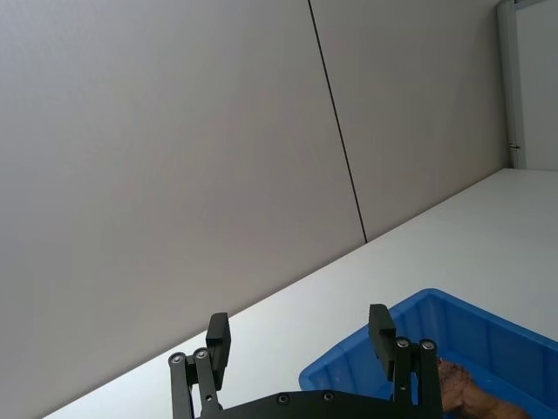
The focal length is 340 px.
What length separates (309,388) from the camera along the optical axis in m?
0.283

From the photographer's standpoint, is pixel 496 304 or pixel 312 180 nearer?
pixel 496 304

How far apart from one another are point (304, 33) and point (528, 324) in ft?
1.579

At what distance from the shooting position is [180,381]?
0.146 m

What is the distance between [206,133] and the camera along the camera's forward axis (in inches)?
18.98

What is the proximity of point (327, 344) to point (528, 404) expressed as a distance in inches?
7.97

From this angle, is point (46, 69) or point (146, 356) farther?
point (146, 356)

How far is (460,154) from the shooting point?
2.358 ft

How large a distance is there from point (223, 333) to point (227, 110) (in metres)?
0.382

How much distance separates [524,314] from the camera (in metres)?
0.381

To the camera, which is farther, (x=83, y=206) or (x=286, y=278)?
(x=286, y=278)

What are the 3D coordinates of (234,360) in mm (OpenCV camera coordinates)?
(-58, 199, 434)

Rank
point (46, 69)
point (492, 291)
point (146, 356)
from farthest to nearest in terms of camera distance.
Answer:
1. point (146, 356)
2. point (492, 291)
3. point (46, 69)

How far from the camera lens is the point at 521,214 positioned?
0.588 metres

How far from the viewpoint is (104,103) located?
16.65 inches

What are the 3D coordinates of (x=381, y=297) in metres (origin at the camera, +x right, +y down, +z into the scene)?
(0.141, 0.130, 0.478)

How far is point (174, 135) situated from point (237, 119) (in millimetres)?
93

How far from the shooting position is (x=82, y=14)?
0.399 m

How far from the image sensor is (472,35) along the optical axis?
0.678m

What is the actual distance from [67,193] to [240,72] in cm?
27.8

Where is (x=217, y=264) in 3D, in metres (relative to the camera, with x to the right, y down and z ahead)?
(-0.093, 0.090, 0.508)

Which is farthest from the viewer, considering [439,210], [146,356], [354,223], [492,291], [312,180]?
[439,210]

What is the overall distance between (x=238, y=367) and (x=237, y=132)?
317 millimetres
